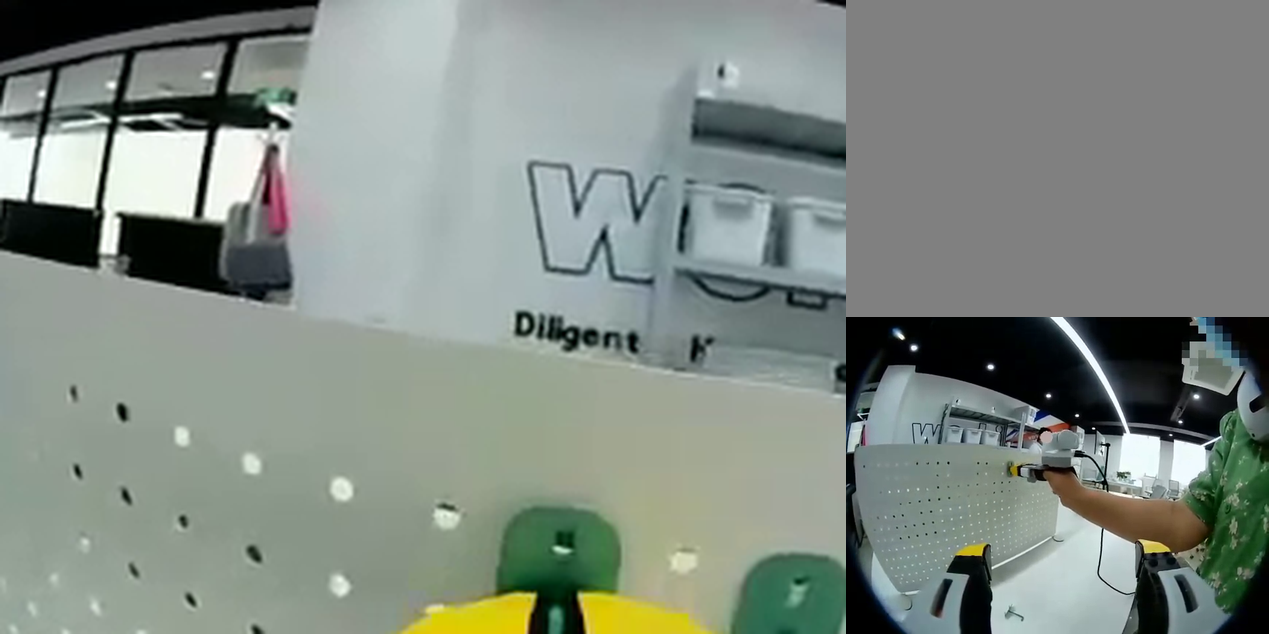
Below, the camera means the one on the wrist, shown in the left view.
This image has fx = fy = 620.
how far away is the spot at pixel 768,129 from the camera in this shot
1.91 m.
depth from camera for the green hook near 556,562
0.12 m.
What distance is the spot at pixel 381,12 from the camera at?
2.50 m.
Is the spot at pixel 418,188 nearer the camera than the spot at pixel 797,237, or is it the reverse?
The spot at pixel 797,237.
What's the camera depth reading for the spot at pixel 120,156?
4.03 m.
